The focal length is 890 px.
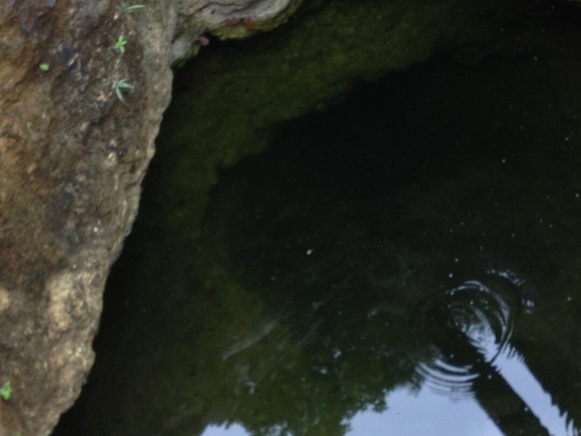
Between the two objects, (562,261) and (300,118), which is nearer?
(562,261)

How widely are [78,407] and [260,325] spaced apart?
44.4 inches

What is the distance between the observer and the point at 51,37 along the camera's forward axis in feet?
16.5

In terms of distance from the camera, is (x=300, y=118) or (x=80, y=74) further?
(x=300, y=118)

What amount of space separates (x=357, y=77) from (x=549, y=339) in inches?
93.3

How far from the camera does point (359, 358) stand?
515 centimetres

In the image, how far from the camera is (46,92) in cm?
505

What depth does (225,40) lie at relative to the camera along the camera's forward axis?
21.1ft

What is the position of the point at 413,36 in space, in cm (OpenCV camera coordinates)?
(88, -129, 634)

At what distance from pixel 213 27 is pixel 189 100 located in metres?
0.53

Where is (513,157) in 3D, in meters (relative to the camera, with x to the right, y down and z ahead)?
(1.45, -0.39, 5.67)

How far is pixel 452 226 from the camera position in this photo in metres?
5.45

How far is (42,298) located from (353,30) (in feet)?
9.52

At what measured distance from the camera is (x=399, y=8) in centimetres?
645

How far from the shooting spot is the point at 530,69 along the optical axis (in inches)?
238

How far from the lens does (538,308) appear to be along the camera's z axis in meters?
5.06

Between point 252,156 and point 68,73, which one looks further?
point 252,156

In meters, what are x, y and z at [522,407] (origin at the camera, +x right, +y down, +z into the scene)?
(1.28, 1.05, 4.79)

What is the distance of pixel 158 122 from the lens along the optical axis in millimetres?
5855

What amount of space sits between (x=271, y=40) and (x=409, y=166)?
4.78ft

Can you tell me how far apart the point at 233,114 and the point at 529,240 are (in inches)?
87.7
